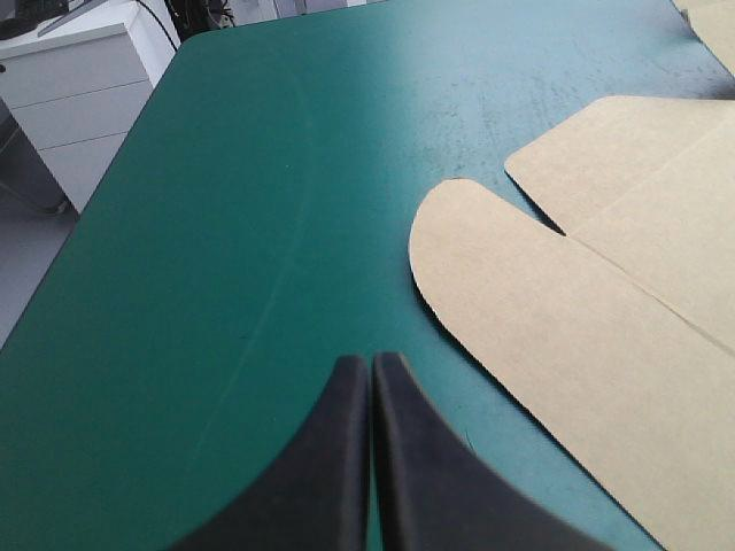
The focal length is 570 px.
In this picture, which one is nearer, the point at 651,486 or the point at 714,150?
the point at 651,486

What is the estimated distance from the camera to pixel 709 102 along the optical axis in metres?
0.425

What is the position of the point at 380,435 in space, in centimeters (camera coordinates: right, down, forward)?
(0.3, 3.1, 9.3)

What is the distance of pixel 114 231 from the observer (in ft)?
1.477

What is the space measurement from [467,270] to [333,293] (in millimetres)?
85

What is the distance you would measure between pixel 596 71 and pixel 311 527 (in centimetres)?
50.1

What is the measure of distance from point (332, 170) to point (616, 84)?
241 millimetres

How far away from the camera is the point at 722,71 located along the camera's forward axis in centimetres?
45.4

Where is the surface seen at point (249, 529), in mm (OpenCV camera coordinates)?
(-12, 31, 62)

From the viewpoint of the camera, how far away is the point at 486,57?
1.755 feet

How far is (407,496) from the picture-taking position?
0.069 m

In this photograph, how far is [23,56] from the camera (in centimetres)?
148.9

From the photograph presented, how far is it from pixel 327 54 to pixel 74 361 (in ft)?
1.305

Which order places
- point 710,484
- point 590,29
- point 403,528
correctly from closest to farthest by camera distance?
1. point 403,528
2. point 710,484
3. point 590,29

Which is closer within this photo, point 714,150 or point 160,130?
point 714,150

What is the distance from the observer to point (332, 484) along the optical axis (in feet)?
0.235

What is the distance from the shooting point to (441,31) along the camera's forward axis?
590 millimetres

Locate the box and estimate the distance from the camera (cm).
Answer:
[539,299], 32.4 cm
